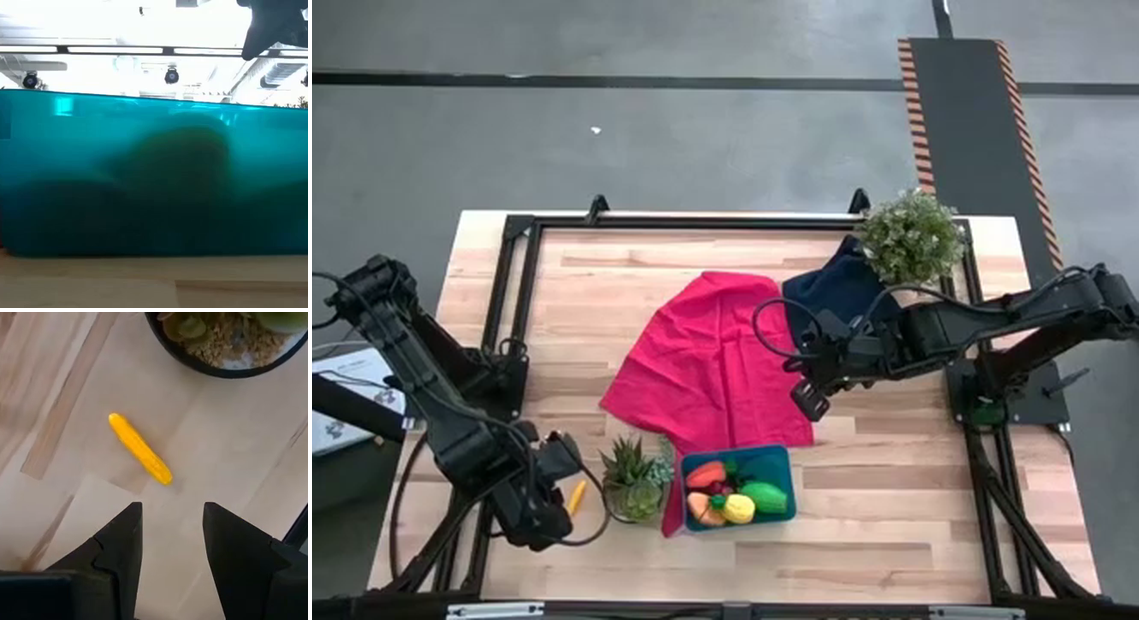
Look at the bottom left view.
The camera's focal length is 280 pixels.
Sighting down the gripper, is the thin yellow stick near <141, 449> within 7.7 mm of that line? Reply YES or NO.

NO

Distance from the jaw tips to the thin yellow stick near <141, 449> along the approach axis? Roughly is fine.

97 mm

